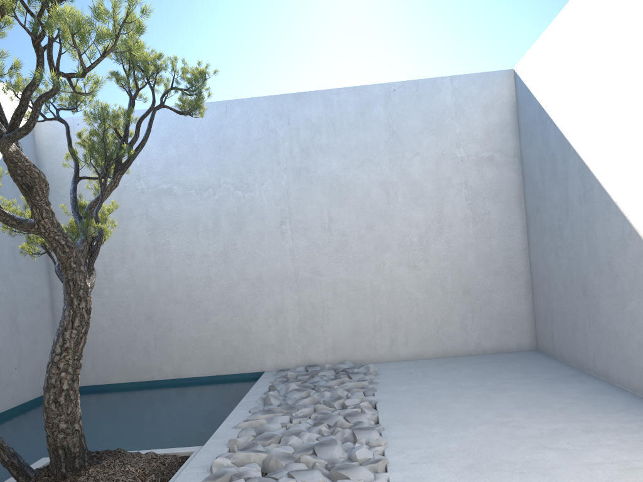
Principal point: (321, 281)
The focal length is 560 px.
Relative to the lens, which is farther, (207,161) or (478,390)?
(207,161)

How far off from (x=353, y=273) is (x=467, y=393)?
194cm

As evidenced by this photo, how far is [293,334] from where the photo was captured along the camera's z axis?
559 centimetres

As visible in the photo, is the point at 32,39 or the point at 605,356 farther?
the point at 605,356

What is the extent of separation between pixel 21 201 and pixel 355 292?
3.35 meters

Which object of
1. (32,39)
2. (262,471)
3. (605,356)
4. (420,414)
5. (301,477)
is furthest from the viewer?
(605,356)

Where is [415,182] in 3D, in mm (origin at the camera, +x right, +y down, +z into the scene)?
(927, -971, 5483)

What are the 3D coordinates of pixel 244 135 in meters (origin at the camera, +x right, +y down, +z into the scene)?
(-0.77, -1.46, 5.57)

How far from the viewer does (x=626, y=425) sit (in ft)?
9.74

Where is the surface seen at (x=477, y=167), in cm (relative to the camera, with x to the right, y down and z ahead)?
(153, -112, 545)

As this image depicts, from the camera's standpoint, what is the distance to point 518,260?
5447 millimetres

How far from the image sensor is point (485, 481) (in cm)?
241

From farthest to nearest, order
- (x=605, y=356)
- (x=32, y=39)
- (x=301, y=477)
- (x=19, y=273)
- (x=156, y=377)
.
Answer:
(x=156, y=377), (x=19, y=273), (x=605, y=356), (x=301, y=477), (x=32, y=39)

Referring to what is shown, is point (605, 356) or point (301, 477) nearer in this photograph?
point (301, 477)

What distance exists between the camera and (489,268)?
5.47 meters

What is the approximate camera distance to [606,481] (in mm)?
2303

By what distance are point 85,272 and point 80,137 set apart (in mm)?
866

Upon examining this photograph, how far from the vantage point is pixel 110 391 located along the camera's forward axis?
18.1ft

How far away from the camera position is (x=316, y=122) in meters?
5.52

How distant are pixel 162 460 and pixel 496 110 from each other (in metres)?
4.40

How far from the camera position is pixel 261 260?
220 inches

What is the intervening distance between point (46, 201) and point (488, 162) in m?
4.13

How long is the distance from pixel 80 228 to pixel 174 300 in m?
2.76
